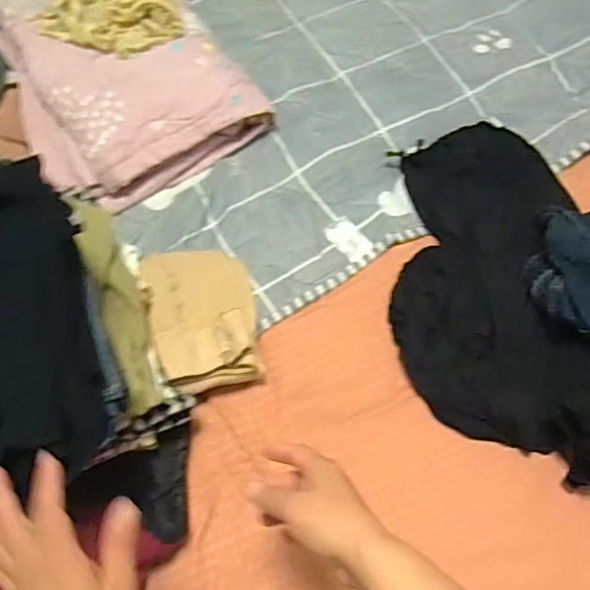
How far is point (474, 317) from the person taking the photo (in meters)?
0.776

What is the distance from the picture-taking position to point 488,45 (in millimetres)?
1073

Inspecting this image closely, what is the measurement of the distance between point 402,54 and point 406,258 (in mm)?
438

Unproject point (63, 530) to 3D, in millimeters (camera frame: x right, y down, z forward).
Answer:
(-159, 162, 380)

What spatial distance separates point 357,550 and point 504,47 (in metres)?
0.985

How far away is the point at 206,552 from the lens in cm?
69.4

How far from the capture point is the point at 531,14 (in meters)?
1.109

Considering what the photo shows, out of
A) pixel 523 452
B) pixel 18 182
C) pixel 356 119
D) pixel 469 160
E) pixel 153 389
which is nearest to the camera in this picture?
pixel 18 182

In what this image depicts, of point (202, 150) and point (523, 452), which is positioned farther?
point (202, 150)

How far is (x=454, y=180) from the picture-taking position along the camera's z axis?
0.898 metres

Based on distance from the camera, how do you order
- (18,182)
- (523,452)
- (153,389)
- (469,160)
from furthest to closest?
1. (469,160)
2. (523,452)
3. (153,389)
4. (18,182)

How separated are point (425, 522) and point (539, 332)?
0.289 m

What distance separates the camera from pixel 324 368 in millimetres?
800

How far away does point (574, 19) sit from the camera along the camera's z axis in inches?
43.28

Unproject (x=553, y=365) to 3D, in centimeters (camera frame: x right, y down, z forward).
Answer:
(32.7, 9.0, 72.1)

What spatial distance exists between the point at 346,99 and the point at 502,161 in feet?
0.943

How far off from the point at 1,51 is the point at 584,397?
0.986 m

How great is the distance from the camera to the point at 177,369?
68.8 centimetres

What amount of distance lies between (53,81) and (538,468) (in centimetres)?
89.4

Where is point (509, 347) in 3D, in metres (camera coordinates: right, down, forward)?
(0.282, 0.071, 0.753)

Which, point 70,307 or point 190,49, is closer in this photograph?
point 70,307

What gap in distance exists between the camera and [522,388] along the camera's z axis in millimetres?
727

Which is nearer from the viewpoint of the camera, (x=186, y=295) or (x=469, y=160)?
(x=186, y=295)
